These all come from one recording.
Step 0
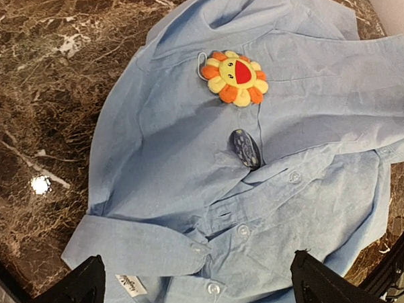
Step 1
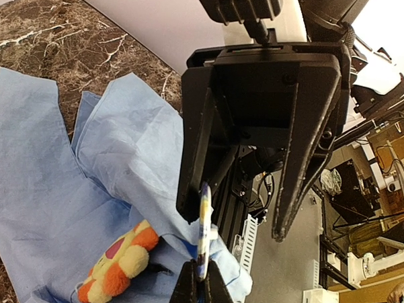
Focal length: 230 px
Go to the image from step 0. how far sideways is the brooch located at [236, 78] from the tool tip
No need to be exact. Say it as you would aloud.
right forty-three millimetres

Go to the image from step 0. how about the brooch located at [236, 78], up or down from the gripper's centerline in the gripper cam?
up

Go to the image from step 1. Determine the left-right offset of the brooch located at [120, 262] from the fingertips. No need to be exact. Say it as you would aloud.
left thirty-eight millimetres

